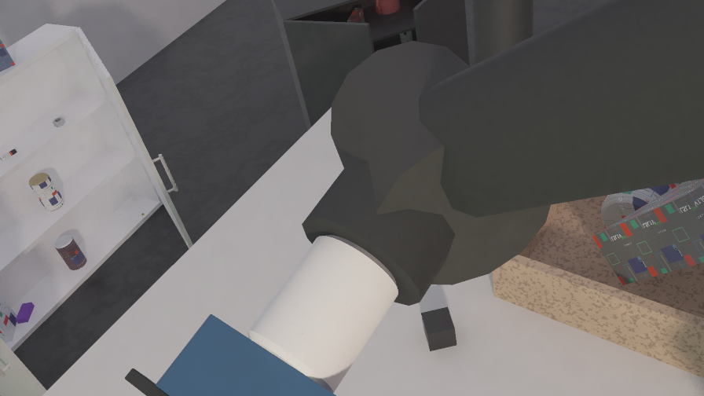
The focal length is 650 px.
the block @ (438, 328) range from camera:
724 mm
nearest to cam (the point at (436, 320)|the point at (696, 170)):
the point at (696, 170)
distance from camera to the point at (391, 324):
780 mm
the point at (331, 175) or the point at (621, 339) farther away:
the point at (331, 175)
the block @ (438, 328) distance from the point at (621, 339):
195 mm
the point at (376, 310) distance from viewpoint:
298 mm
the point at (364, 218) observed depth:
292 mm
